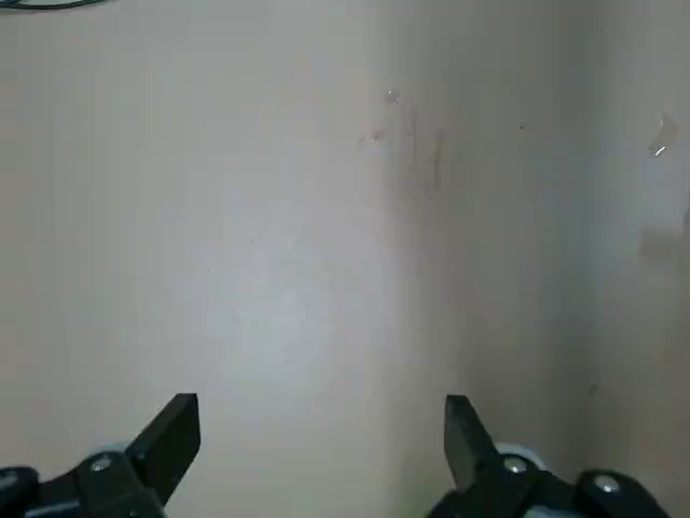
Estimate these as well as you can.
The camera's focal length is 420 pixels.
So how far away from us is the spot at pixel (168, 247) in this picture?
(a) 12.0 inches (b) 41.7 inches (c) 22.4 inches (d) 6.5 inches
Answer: c
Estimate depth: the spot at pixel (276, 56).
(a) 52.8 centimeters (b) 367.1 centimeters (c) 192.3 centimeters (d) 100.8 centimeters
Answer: a
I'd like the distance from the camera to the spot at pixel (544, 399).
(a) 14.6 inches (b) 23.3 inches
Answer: b
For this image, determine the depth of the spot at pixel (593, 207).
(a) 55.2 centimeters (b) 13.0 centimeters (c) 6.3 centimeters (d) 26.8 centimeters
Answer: a
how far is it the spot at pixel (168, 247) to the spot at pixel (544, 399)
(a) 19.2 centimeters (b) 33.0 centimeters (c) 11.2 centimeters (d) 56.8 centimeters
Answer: d
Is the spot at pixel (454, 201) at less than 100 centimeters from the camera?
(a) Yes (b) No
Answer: a
